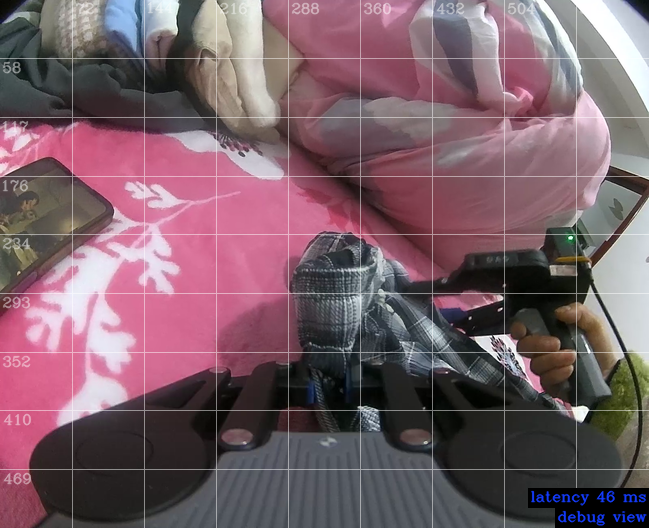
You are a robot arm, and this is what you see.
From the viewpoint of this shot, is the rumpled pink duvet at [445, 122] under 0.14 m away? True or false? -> False.
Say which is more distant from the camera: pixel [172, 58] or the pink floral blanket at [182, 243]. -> Of pixel [172, 58] and the pink floral blanket at [182, 243], the more remote from the camera is pixel [172, 58].
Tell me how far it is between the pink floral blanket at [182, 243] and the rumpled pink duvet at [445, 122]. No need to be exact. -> The distance from the pink floral blanket at [182, 243] to the rumpled pink duvet at [445, 122] is 0.36 m.
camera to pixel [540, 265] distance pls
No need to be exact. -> The distance between the lens and pixel [540, 265] is 0.24 m.
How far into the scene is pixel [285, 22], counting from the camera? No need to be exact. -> The camera sees pixel [285, 22] at a depth of 0.35 m.
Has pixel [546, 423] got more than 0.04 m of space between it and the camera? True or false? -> True.
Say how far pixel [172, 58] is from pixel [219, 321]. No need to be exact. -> Measured point to point, pixel [172, 58] and pixel [219, 321] are 0.26 m apart.
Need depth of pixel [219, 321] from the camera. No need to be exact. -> Pixel [219, 321] appears at a camera distance of 0.15 m.
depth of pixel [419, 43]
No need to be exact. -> Seen from the camera, pixel [419, 43] lies at a depth of 0.30 m.
